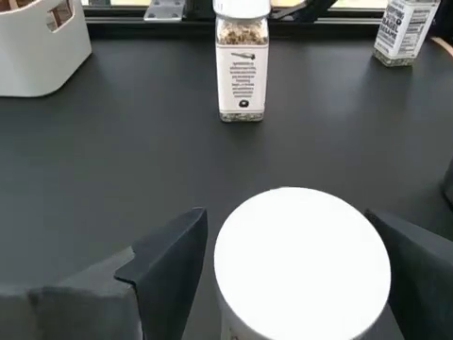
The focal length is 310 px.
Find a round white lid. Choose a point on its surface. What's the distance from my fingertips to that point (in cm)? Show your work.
Where the fingertips would meet: pixel (285, 227), depth ≈ 11.0 cm
Round white lid: pixel (301, 262), depth ≈ 7.8 cm
Ahead = object depth − fingertip depth = 7.8 − 11.0 = -3.2 cm
Right of the fingertips ≈ 0.1 cm
Down from the fingertips ≈ 0.3 cm
Total distance = √(ahead² + right² + down²) = √((-3.2)² + 0.1² + 0.3²) = 3.2 cm
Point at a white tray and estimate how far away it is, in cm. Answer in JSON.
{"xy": [24, 47], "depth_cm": 27.3}
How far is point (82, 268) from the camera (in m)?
0.183
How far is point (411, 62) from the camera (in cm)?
38.8
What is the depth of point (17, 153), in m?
0.249
